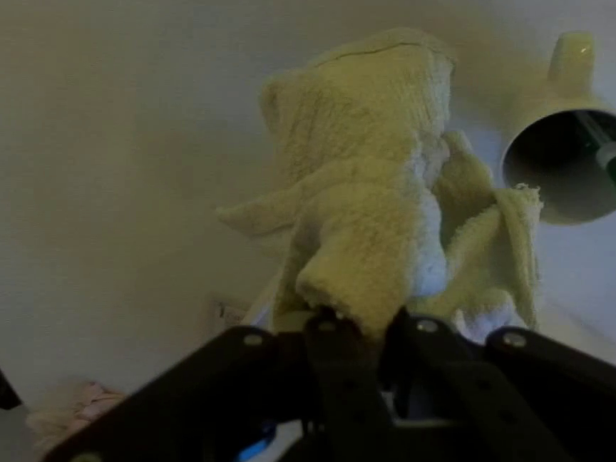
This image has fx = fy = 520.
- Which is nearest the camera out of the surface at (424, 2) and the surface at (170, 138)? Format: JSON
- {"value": "surface at (424, 2)"}
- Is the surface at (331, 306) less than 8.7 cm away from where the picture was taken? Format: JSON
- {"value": false}
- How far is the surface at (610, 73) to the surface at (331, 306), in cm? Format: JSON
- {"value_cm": 36.5}
